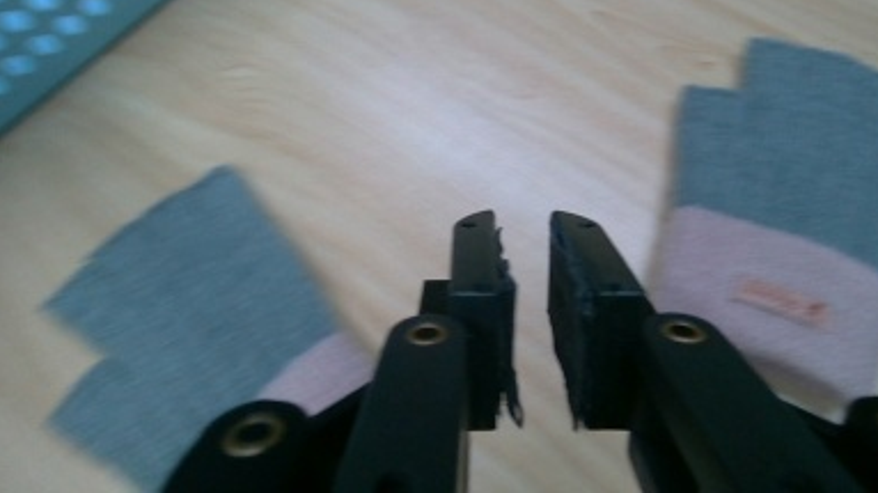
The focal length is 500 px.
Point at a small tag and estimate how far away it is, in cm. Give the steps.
Position in the image: (759, 292)
Edges: (740, 287), (825, 314)
Apparent size = sqrt((825 - 740)^2 + (314 - 287)^2) = 89 px
Physical size ≈ 3.3 cm
Distance = focal length * physical size / apparent size = 500 * 3.3 / 89 = 18.5 cm
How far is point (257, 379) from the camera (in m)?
0.195
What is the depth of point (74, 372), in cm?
20.2
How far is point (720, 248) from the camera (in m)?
0.207
